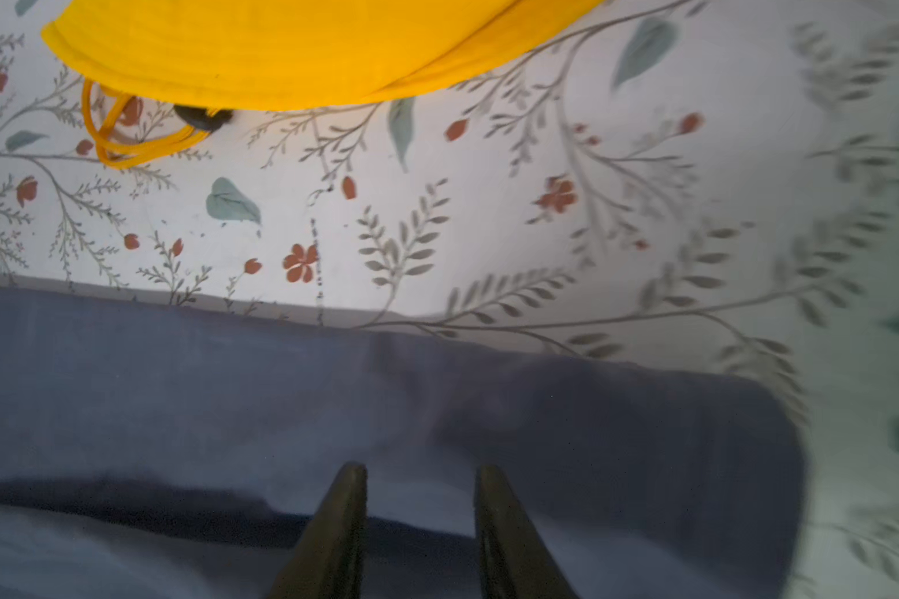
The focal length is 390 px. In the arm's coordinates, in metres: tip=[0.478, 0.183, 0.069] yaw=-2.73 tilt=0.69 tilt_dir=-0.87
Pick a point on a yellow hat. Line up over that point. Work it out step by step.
Yellow hat: at (320, 6)
Spot straight below the gripper: (447, 450)
Error right in the image ≈ -0.051 m
Error up in the image ≈ 0.163 m
Image right, in the arm's axes = (cos(yaw), sin(yaw)) = (cos(-2.73), sin(-2.73)) = (-0.916, -0.400)
Image up, in the arm's axes = (-sin(yaw), cos(yaw)) = (0.400, -0.916)
Move = error right * image right + error up * image up = -0.051 * (-0.916, -0.400) + 0.163 * (0.400, -0.916) = (0.112, -0.129) m
New position = tip + move = (0.478, 0.183) + (0.112, -0.129) = (0.590, 0.054) m
Distance to move = sqrt(0.112^2 + (-0.129)^2) = 0.171 m
Lined up to begin with (within 0.02 m)? 0.171 >= 0.02, so no
